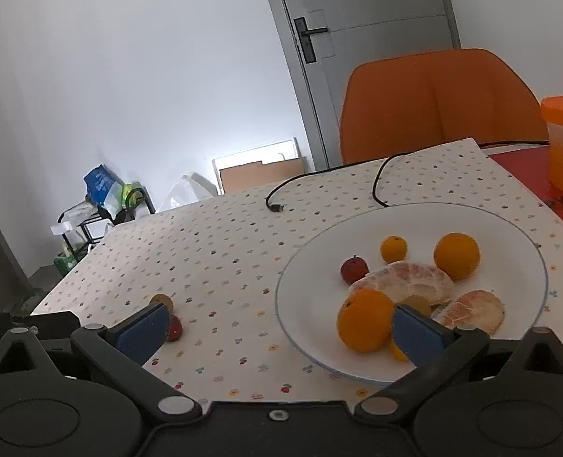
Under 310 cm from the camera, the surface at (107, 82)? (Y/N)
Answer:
Y
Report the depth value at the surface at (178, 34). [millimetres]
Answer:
1557 mm
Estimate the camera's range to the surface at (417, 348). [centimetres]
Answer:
10.3 cm
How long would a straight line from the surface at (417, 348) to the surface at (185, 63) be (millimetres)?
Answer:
1858 mm
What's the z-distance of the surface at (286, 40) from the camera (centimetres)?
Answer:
151.2 cm
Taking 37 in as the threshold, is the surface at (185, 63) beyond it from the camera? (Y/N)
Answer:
Y
